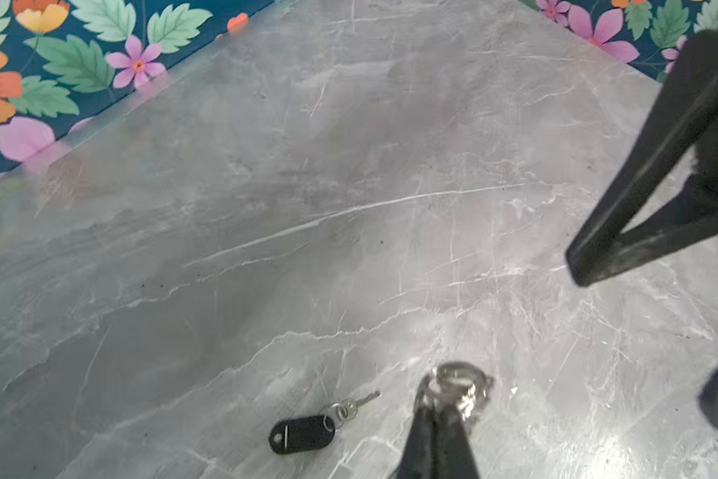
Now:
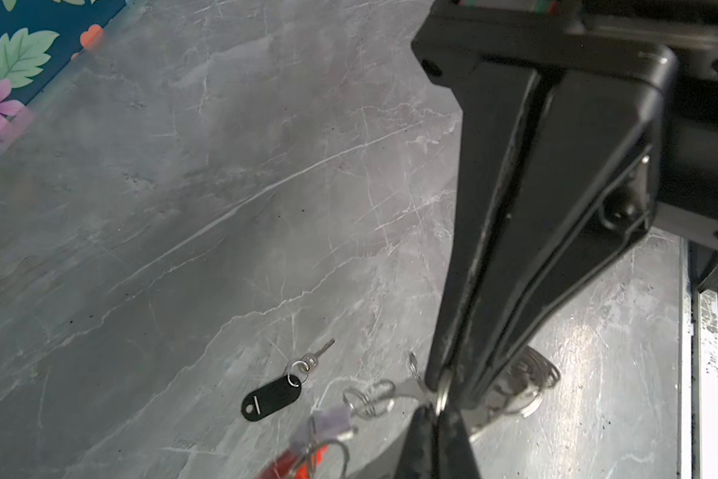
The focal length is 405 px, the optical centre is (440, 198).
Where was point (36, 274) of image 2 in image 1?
[128, 229]
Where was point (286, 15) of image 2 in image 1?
[412, 44]
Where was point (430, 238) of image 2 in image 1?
[504, 312]
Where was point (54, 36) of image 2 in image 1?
[208, 16]
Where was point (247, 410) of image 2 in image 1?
[275, 439]
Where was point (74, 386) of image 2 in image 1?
[126, 352]
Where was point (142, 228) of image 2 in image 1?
[230, 213]
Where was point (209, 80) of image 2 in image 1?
[328, 88]
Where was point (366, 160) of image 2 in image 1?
[456, 208]
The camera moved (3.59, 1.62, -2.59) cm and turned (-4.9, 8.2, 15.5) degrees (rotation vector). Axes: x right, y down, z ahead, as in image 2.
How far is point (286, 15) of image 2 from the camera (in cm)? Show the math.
Same point in image 1: (412, 44)
Lens distortion: small, but non-square pixels can throw off triangulation
Depth ≈ 53.2 cm
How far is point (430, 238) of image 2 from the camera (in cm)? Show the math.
Same point in image 1: (504, 312)
Lens distortion: small, but non-square pixels can throw off triangulation
Depth ≈ 42.1 cm
